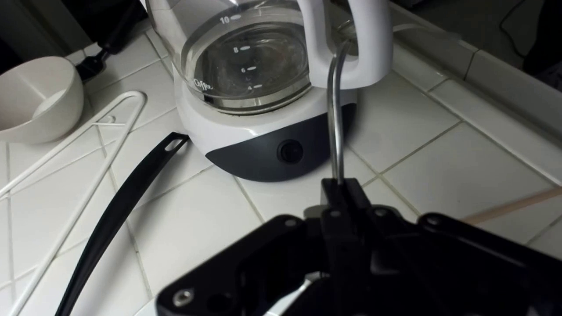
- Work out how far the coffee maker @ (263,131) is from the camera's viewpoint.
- In camera coordinates, the coffee maker @ (263,131) has a depth of 11.3 in.
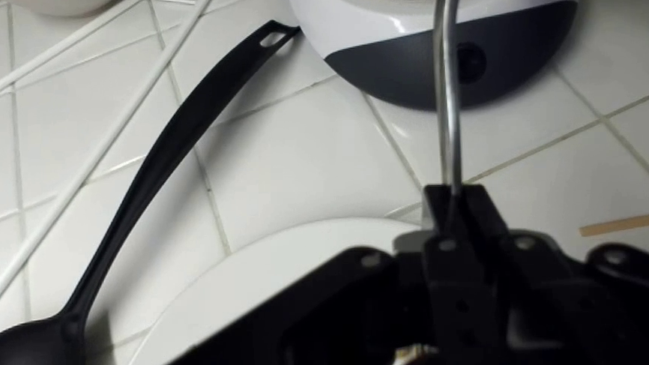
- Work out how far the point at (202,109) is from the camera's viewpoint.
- In camera coordinates, the point at (202,109) has a depth of 12.8 in.
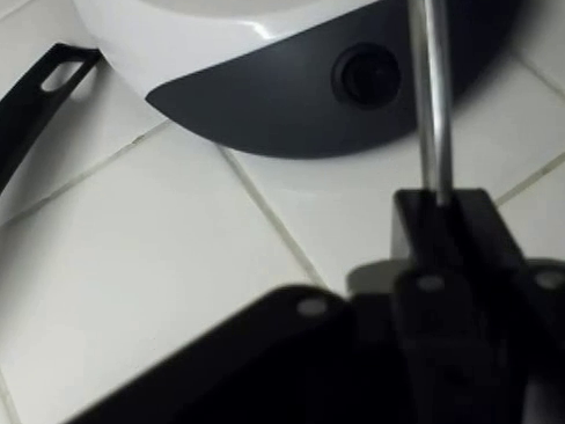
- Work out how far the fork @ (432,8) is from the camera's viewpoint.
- In camera coordinates, the fork @ (432,8) has a depth of 7.0 in.
